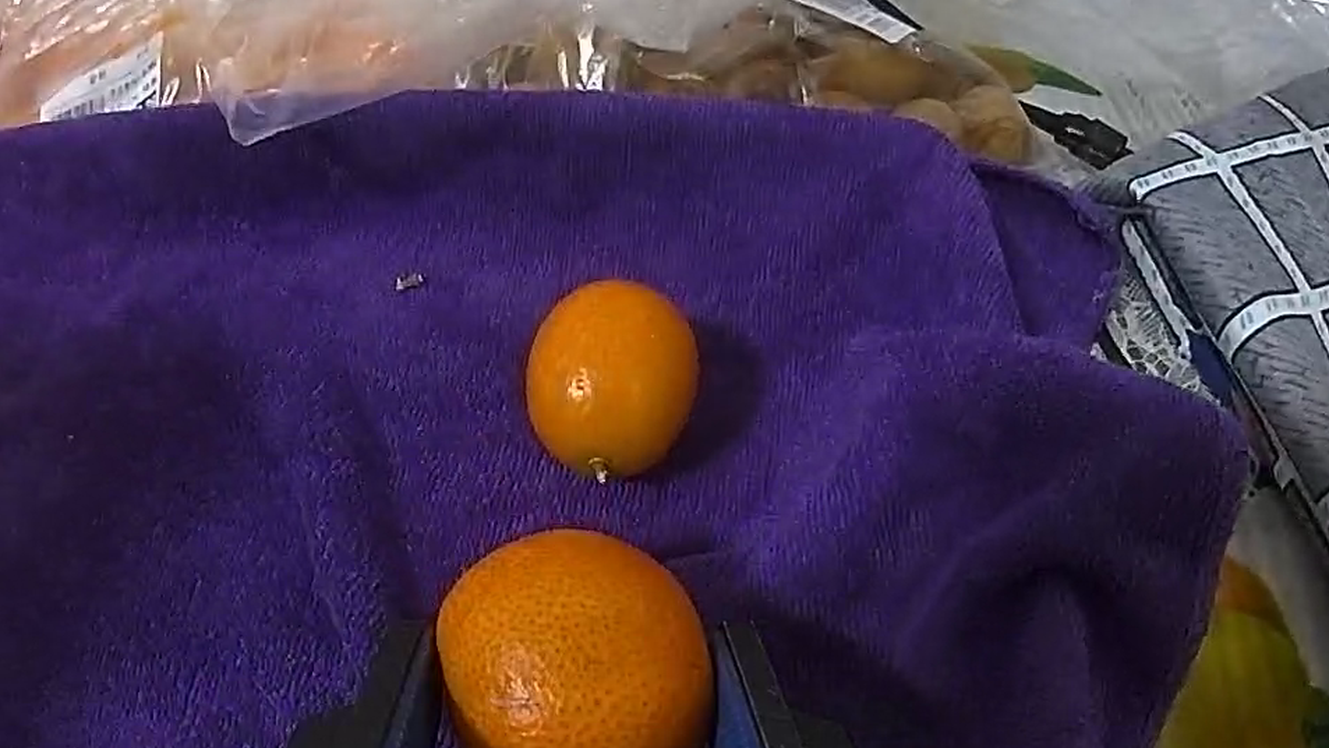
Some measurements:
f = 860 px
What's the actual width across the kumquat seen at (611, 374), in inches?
1.2
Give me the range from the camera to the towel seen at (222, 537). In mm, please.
158
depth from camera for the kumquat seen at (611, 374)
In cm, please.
14.6
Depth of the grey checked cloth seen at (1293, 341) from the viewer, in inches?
5.3
